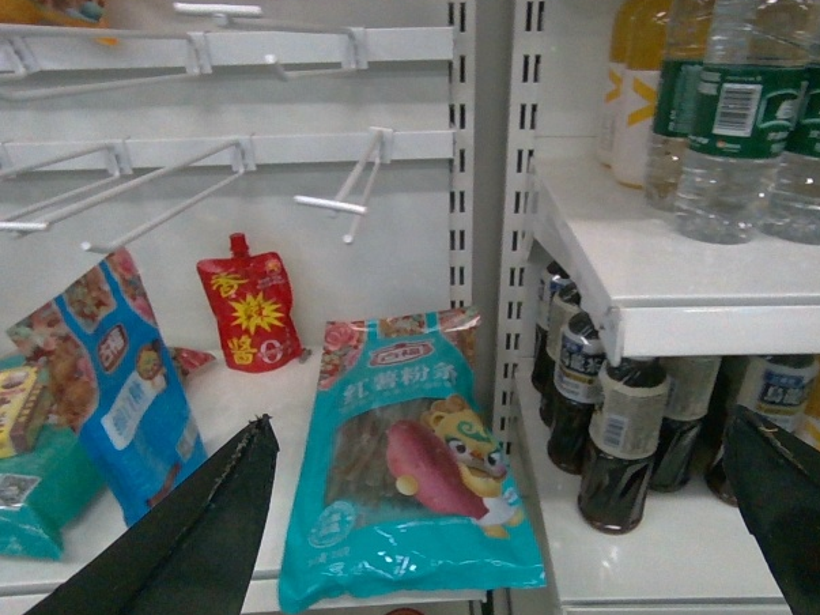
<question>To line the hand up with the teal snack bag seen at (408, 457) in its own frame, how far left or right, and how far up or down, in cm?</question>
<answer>3.9 cm left, 27.8 cm down.</answer>
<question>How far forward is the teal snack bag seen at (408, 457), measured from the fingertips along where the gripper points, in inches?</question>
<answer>10.9 in.</answer>
